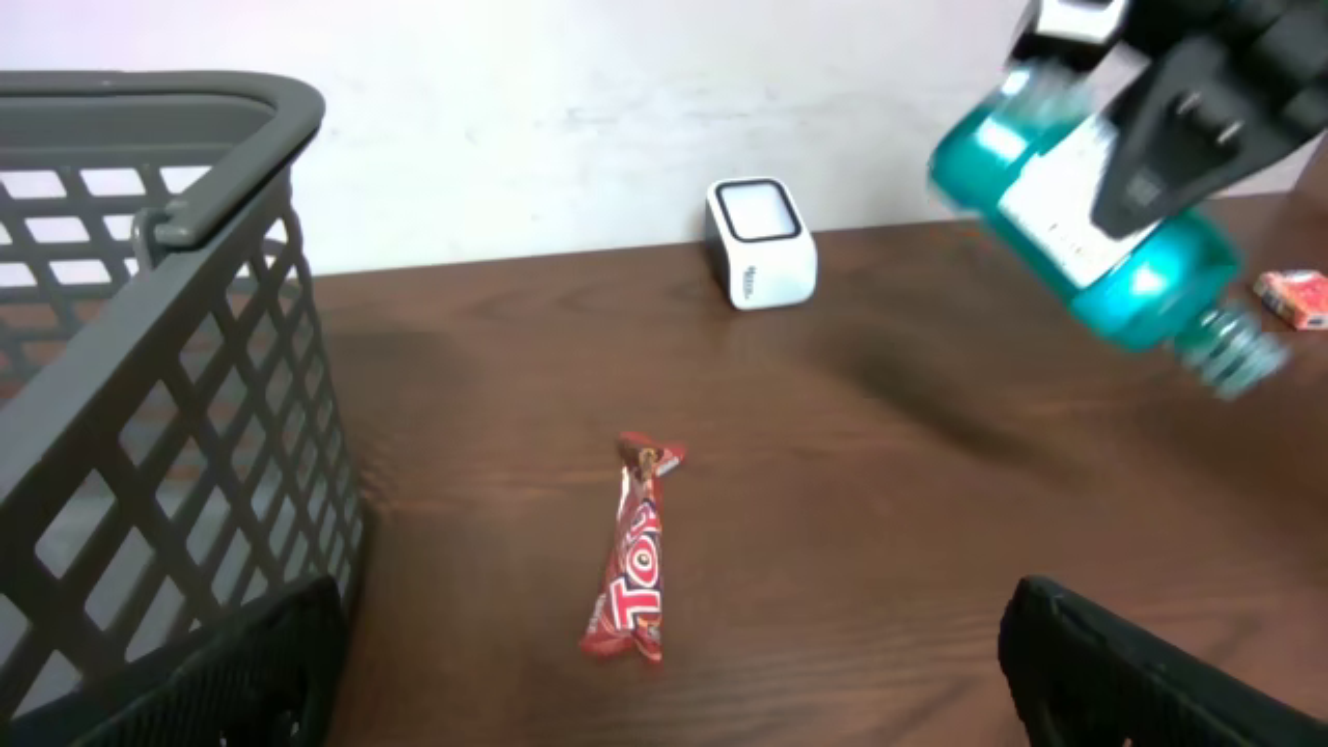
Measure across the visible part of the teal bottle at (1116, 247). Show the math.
Physical size ≈ 17.8 cm
Opposite edges: (981, 105), (1248, 386)
Size in the image = √((1248 − 981)² + (386 − 105)²) = 388 px
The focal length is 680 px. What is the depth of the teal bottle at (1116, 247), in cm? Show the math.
Distance from the camera = focal length × physical size ÷ size in the image = 680 × 17.8 ÷ 388 = 31.2 cm
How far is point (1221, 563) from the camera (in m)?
0.438
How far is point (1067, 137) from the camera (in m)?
0.306
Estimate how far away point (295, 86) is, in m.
0.294
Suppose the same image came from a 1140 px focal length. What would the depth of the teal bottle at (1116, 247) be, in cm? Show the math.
Distance from the camera = focal length × physical size ÷ size in the image = 1140 × 17.8 ÷ 388 = 52.3 cm
